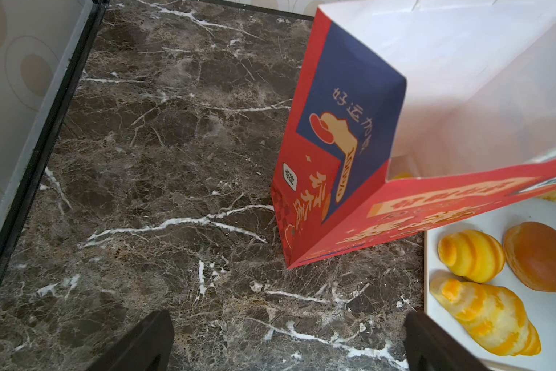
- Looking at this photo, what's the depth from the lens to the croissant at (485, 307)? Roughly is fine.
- about 32 cm
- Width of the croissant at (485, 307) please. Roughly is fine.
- about 8 cm
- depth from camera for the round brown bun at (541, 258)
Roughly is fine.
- about 35 cm
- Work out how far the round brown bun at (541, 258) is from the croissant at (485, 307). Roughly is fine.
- about 13 cm
